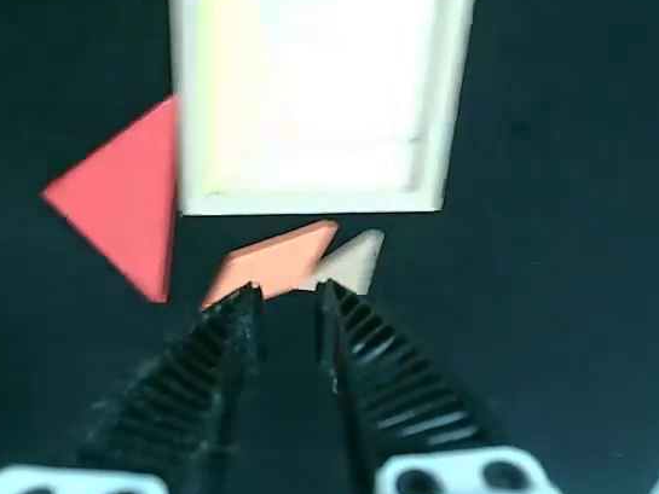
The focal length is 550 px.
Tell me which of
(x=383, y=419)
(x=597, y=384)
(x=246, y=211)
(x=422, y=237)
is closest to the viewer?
(x=383, y=419)

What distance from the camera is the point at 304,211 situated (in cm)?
25.9

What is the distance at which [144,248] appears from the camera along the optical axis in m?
0.244

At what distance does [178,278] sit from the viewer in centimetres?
25.5

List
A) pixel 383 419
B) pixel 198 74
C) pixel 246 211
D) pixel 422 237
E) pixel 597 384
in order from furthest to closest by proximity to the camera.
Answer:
pixel 597 384 → pixel 422 237 → pixel 246 211 → pixel 198 74 → pixel 383 419

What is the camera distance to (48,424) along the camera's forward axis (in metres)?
0.268

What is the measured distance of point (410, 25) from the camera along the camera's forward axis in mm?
237

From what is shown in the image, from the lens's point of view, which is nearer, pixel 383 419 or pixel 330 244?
pixel 383 419

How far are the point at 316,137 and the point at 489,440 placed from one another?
180 mm

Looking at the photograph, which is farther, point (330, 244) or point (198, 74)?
point (330, 244)

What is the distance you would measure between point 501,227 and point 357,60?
0.412 ft

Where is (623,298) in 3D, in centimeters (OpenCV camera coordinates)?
(18.5, 3.3, 35.7)

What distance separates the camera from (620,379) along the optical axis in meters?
0.391

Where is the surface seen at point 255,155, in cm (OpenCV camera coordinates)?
(-3.2, -4.0, 23.9)

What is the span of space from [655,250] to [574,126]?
114 millimetres

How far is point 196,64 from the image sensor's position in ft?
0.705

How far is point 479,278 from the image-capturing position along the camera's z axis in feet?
1.025

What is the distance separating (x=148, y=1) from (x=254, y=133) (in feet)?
0.213

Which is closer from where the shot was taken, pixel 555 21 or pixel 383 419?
pixel 383 419

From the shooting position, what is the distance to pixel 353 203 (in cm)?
26.4

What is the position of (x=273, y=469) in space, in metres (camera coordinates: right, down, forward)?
(-0.033, 0.130, 0.327)

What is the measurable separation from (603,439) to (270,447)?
10.03 inches

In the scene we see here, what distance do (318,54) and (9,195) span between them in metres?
0.139
